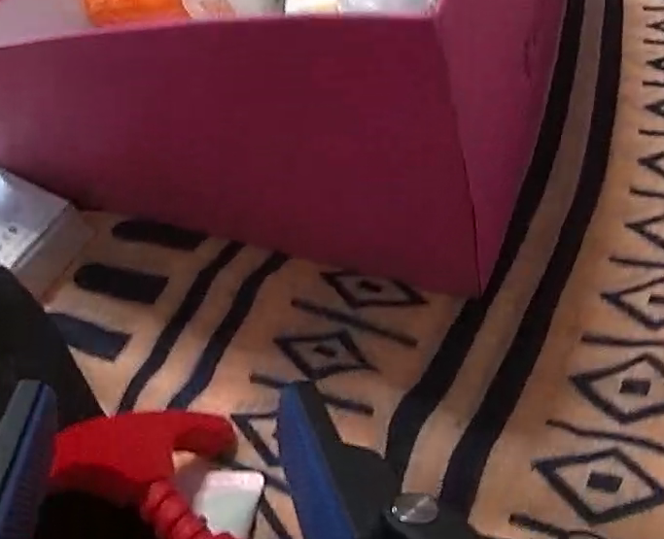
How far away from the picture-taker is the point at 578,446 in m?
0.156

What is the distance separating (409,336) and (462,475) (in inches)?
2.02

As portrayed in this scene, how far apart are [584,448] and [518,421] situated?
0.073 feet

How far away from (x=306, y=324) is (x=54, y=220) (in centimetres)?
13.2

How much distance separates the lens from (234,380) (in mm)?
202

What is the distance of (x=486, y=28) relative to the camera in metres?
0.149

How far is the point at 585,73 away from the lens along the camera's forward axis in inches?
9.64

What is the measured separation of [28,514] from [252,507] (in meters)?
0.092

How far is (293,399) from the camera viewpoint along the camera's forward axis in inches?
4.46

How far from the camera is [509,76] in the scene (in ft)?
0.587

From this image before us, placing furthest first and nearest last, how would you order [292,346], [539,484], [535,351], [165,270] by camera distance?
[165,270] > [292,346] > [535,351] > [539,484]

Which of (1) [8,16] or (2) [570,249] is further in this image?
(1) [8,16]

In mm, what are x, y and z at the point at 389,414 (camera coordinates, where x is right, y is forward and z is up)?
(19, 180, -44)

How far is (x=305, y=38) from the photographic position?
135 millimetres

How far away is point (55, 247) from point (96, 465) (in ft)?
0.491

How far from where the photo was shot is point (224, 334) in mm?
216

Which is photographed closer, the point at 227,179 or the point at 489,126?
the point at 489,126

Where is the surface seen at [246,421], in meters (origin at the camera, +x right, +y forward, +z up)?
(-0.027, 0.191, -0.050)

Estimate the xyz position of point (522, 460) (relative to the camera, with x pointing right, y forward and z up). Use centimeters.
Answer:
(5.7, 15.9, -5.3)

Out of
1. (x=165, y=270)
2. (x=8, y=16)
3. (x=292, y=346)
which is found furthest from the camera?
(x=8, y=16)

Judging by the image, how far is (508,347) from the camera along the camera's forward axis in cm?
18.3

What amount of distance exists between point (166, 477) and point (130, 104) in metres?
0.123

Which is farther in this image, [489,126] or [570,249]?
[570,249]
